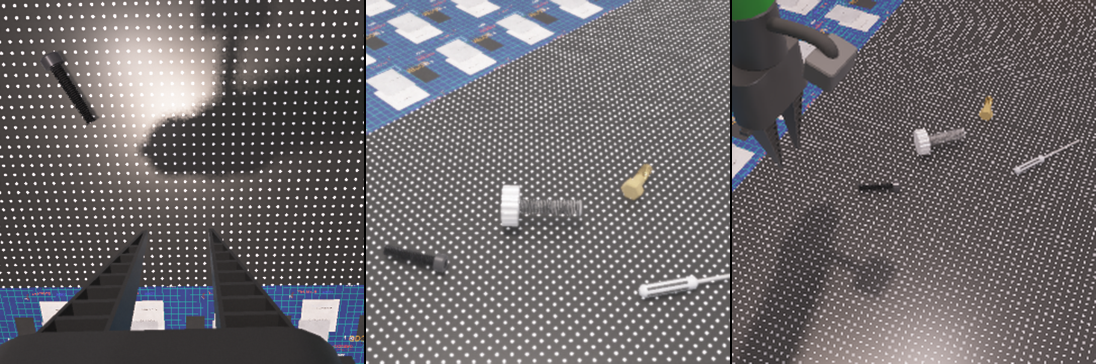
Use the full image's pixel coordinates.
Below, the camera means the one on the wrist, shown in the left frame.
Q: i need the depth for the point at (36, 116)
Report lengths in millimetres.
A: Around 286 mm
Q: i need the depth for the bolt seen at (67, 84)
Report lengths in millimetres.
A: Around 265 mm
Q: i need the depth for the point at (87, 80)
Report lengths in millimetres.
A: Around 275 mm
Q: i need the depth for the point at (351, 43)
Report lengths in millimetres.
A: Around 256 mm
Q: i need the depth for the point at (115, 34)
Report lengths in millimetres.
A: Around 263 mm
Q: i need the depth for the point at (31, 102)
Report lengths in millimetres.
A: Around 283 mm
